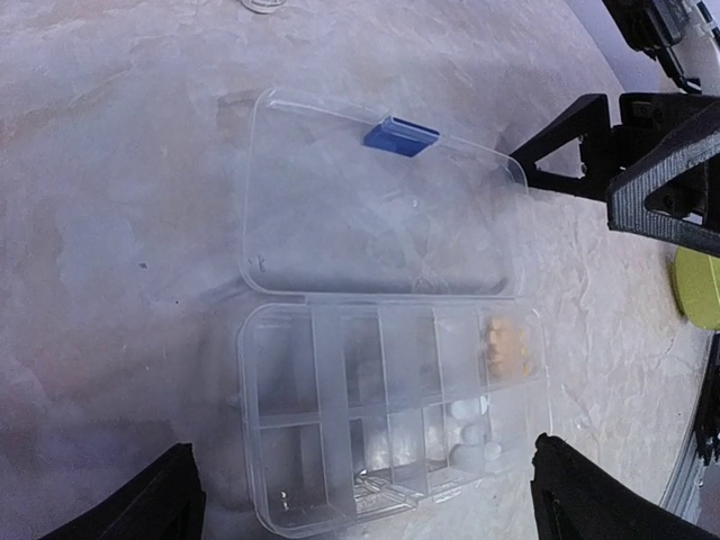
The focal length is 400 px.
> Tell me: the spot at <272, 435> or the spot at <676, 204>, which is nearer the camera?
The spot at <272, 435>.
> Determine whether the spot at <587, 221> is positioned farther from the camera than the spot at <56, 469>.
Yes
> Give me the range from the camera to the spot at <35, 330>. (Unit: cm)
I'd say 8.4 cm.
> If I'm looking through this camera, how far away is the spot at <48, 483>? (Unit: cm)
It's 7.4 cm away.
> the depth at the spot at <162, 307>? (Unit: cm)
10.5 cm.
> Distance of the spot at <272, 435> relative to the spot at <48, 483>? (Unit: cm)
Just about 7.0 cm.
